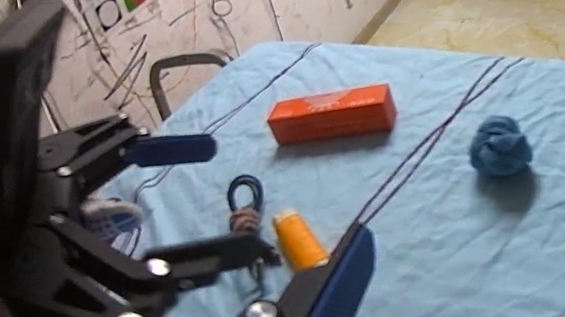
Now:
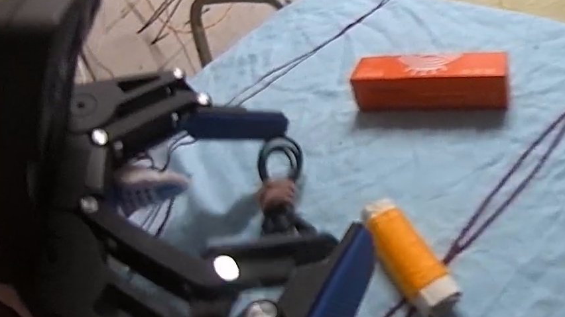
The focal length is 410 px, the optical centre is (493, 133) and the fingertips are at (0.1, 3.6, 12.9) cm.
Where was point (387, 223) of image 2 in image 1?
[287, 225]
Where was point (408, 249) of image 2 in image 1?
[300, 242]
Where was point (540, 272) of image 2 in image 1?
[404, 254]
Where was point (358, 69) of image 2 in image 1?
[273, 112]
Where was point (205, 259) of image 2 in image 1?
[144, 260]
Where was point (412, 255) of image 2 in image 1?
[302, 245]
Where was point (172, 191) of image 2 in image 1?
[129, 220]
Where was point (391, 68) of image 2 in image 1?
[298, 108]
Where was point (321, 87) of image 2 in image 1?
[252, 130]
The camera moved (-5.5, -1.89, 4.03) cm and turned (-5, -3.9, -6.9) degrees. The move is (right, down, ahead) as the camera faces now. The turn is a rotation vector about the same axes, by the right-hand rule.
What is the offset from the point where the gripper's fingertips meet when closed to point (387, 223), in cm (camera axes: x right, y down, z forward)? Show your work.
In image 1: (287, 225)
Lens distortion: too large to triangulate
Estimated depth ≈ 16.4 cm
Right of the camera ≈ -4.4 cm
Down from the camera ≈ 3.8 cm
Offset = (right, down, depth) − fingertips = (-4.4, 3.8, 16.4) − (0.1, 3.6, 12.9) = (-4.5, 0.2, 3.5) cm
Would closing now pinch that exact spot? no
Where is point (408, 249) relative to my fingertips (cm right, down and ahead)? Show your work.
In image 1: (300, 242)
Lens distortion: too large to triangulate
Estimated depth ≈ 15.5 cm
Right of the camera ≈ -3.4 cm
Down from the camera ≈ 4.6 cm
Offset = (right, down, depth) − fingertips = (-3.4, 4.6, 15.5) − (0.1, 3.6, 12.9) = (-3.5, 1.0, 2.6) cm
Would closing now pinch that exact spot? no
